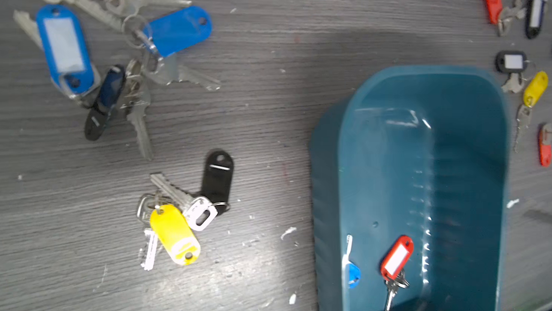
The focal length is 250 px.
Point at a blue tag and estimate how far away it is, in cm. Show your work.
Pixel: (184, 27)
Edge pixels: (152, 41), (209, 18)
Size in pixels = sqrt((209 - 152)**2 + (41 - 18)**2) = 61 px
Physical size ~ 4.4 cm
Distance from the camera = focal length * physical size / size in pixels = 250 * 4.4 / 61 = 18.0 cm
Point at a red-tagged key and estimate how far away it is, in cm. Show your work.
Pixel: (399, 254)
Edge pixels: (384, 278), (409, 237)
Size in pixels = sqrt((409 - 384)**2 + (278 - 237)**2) = 48 px
Physical size ~ 5.0 cm
Distance from the camera = focal length * physical size / size in pixels = 250 * 5.0 / 48 = 26.0 cm
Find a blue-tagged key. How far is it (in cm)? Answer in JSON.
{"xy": [59, 26], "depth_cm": 15.2}
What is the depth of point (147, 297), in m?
0.19
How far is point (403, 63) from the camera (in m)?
0.24
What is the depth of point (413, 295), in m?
0.28
